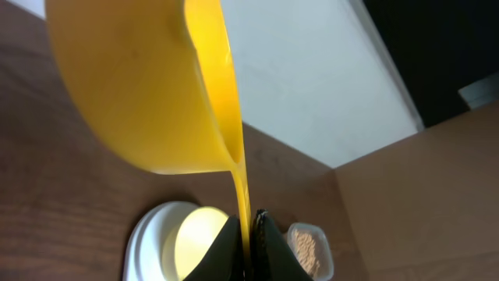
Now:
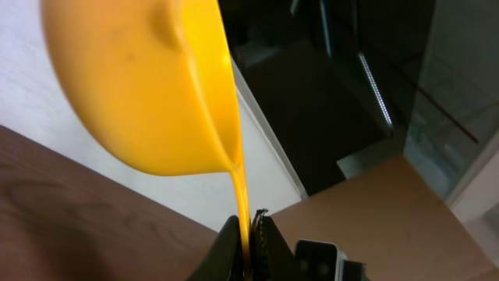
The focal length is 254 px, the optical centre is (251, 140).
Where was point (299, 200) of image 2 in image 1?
[415, 132]
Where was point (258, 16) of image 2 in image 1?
out of view
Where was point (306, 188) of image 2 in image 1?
[424, 119]
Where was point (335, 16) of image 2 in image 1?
out of view
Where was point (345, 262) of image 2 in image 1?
moved
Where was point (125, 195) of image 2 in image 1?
[250, 134]
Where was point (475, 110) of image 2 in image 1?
out of view
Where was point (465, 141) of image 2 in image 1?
out of view
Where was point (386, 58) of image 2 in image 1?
out of view
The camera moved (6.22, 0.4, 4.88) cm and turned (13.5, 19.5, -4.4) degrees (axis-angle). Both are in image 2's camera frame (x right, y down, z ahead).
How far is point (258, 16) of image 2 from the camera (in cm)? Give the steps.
Match in image 1: out of view, so can't triangulate
Depth ≈ 185.0 cm
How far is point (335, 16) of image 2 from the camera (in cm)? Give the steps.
Match in image 1: out of view, so can't triangulate
Depth ≈ 205.2 cm
